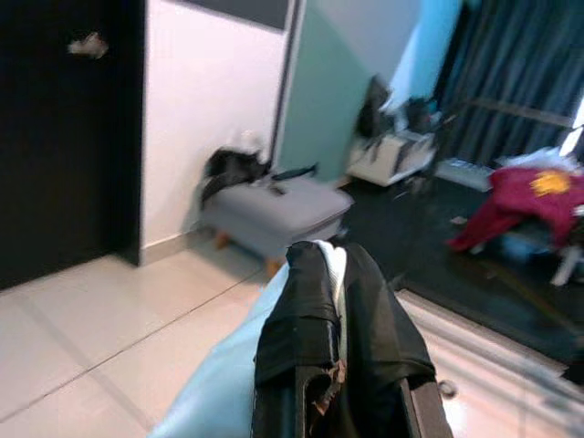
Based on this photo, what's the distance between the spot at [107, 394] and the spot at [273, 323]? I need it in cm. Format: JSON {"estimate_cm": 109.0}
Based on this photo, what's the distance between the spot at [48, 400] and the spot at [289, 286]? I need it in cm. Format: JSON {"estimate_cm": 111.2}
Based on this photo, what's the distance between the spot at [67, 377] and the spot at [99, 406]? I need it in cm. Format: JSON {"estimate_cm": 12.9}
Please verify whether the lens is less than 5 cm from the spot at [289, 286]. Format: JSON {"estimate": false}
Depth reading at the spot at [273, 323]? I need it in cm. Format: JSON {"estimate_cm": 6.8}
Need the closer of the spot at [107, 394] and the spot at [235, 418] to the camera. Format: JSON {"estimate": "spot at [235, 418]"}
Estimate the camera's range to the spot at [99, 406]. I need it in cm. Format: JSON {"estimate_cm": 91.9}
